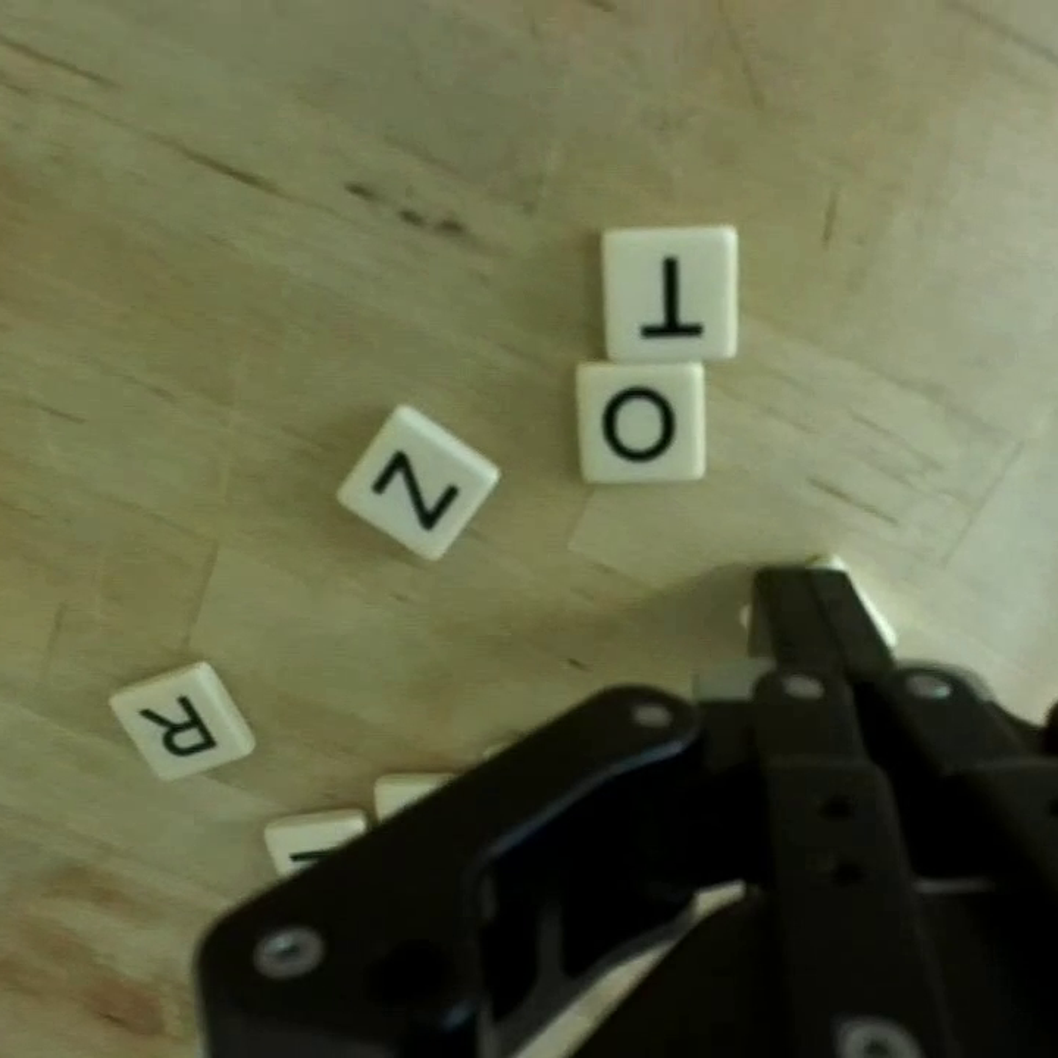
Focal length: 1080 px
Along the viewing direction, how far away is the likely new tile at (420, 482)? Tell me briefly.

The depth is 6.5 inches.

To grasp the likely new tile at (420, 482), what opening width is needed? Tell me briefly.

Maybe 0.7 inches.

